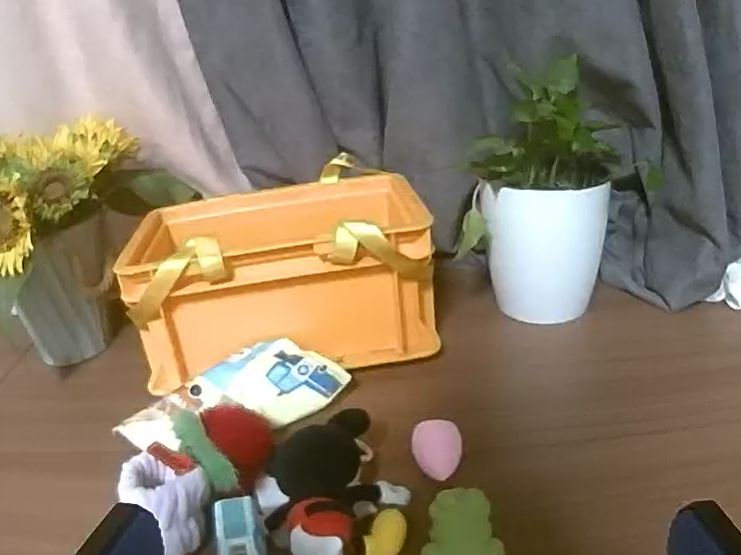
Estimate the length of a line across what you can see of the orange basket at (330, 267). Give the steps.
True span ≈ 27.9 cm
Opposite edges: (122, 296), (432, 250)
Span in the image = √((432 − 122)² + (296 − 250)²) = 313 px
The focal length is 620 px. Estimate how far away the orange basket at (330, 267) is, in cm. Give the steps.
Depth = focal length × true span / span in the image = 620 × 27.9 / 313 = 55.3 cm
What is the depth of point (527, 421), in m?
0.510
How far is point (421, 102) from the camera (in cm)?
64.8
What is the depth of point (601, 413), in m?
0.510
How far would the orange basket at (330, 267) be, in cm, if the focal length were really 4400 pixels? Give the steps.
Depth = focal length × true span / span in the image = 4400 × 27.9 / 313 = 392.2 cm
